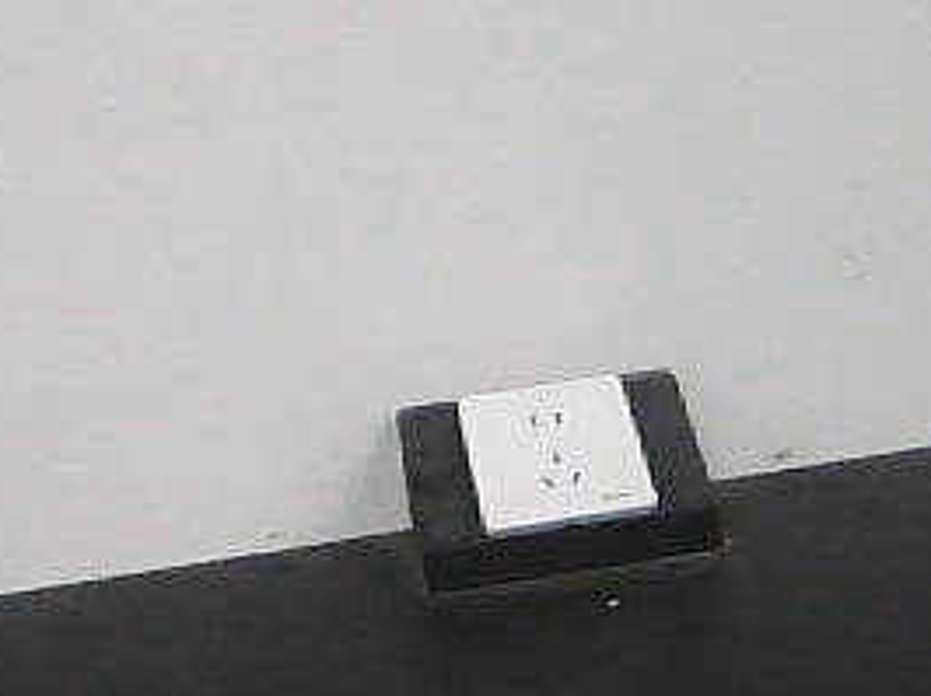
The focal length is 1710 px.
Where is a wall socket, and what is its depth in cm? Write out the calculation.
Location: (558, 456)
Endpoints: (470, 469), (639, 442)
Apparent size = sqrt((639 - 470)**2 + (469 - 442)**2) = 171 px
Real size ~ 8.5 cm
Distance = focal length * real size / apparent size = 1710 * 8.5 / 171 = 85.0 cm
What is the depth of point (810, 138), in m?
0.856
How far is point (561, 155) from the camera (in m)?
0.846
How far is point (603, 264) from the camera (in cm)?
86.9
